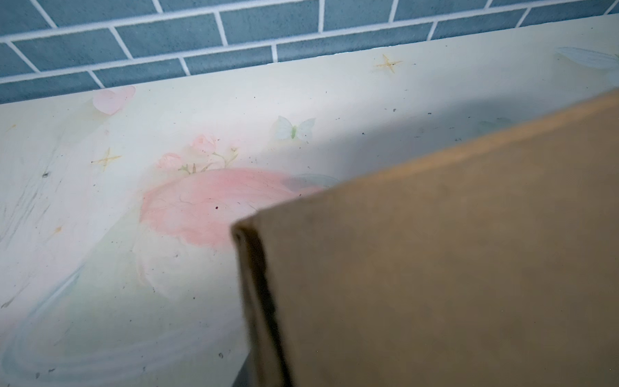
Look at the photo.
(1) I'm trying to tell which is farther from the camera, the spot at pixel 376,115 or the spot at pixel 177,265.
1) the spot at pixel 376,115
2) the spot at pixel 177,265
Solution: 1)
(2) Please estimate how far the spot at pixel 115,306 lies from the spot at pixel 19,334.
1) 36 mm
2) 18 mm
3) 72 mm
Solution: 3)
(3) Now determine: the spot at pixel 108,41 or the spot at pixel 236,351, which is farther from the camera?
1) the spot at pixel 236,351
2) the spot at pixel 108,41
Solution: 2)
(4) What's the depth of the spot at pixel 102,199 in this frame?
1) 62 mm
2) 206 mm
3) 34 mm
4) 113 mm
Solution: 2)
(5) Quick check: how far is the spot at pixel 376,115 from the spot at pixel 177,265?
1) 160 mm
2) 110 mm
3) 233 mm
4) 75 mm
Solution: 3)
